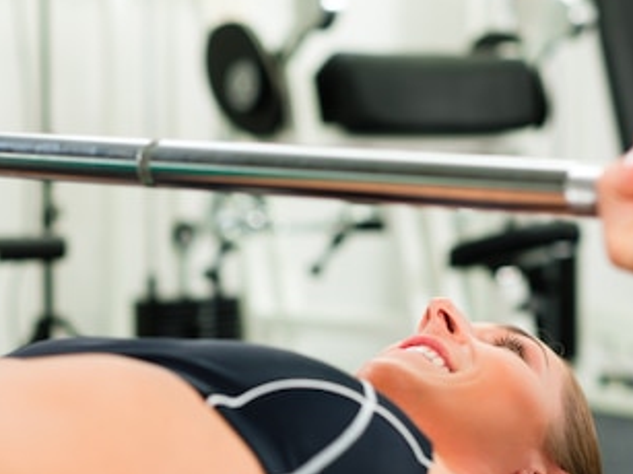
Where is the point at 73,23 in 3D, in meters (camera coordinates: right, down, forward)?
(-0.80, -0.70, 4.87)

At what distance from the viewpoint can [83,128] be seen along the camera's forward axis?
16.1ft

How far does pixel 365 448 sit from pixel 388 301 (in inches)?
177

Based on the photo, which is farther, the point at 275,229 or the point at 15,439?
the point at 275,229

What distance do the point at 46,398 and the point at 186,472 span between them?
0.37ft

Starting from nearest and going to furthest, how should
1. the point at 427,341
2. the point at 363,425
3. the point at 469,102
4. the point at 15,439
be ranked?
the point at 15,439 < the point at 363,425 < the point at 427,341 < the point at 469,102

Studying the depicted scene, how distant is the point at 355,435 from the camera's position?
1150 mm

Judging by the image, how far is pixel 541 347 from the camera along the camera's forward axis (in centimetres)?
154

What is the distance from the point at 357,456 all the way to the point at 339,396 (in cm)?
6

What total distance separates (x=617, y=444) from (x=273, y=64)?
1.50 metres

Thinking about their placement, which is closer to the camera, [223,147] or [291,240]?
[223,147]

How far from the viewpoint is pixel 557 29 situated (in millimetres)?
4577

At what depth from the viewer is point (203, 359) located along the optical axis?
119cm

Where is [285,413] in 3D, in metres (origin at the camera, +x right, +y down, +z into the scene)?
(-0.02, 0.14, 1.14)

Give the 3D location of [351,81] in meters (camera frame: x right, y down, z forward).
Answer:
(0.10, -0.43, 4.16)

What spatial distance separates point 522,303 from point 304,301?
0.90 m

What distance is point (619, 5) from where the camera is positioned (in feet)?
14.3

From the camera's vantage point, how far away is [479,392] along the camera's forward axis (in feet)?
4.72

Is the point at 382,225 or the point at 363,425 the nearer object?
the point at 363,425

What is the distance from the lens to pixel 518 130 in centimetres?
441

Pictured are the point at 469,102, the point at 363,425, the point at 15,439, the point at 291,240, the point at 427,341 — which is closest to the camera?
the point at 15,439

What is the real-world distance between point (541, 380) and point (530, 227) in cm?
279

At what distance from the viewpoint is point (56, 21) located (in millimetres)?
4823
